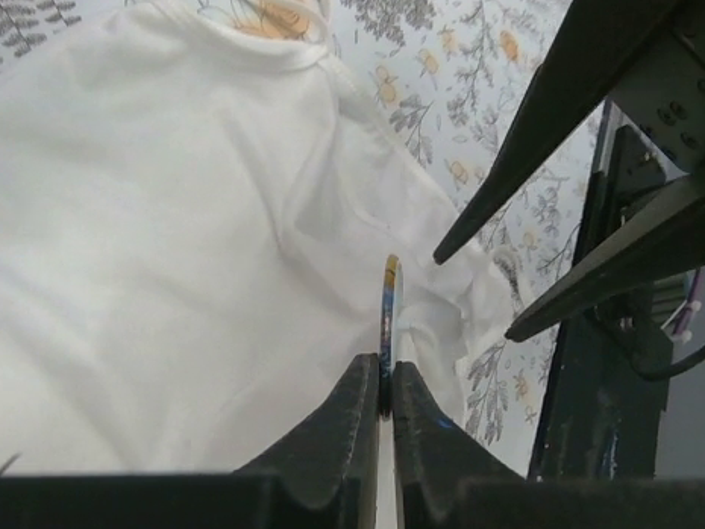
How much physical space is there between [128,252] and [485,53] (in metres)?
0.280

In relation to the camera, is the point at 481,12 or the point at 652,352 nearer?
the point at 481,12

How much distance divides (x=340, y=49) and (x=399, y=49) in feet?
0.146

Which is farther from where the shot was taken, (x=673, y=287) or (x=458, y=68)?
(x=673, y=287)

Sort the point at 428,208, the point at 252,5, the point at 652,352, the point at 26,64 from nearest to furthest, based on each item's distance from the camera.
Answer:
the point at 26,64
the point at 252,5
the point at 428,208
the point at 652,352

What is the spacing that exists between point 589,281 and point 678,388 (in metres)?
0.364

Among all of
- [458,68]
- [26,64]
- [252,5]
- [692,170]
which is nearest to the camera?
[692,170]

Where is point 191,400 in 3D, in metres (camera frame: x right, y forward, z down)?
(-0.058, 0.217, 0.050)

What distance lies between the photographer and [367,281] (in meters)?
0.284

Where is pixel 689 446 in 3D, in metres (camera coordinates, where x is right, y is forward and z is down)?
(0.266, 0.444, 0.143)

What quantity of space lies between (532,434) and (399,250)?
0.440 ft

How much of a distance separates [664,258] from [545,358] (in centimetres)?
22.0

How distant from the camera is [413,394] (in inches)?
4.41

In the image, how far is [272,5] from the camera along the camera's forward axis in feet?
0.965

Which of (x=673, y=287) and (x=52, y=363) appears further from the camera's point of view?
(x=673, y=287)

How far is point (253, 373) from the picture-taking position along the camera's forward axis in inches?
9.27

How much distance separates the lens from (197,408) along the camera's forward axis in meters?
0.218

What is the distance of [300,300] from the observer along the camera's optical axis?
0.845ft

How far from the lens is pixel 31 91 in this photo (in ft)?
0.701

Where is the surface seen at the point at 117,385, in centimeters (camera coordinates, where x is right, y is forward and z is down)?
(-7.9, 20.2, 4.1)

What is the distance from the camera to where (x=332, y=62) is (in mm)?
294

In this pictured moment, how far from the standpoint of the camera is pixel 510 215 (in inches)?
14.53

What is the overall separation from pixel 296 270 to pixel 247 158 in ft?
0.170
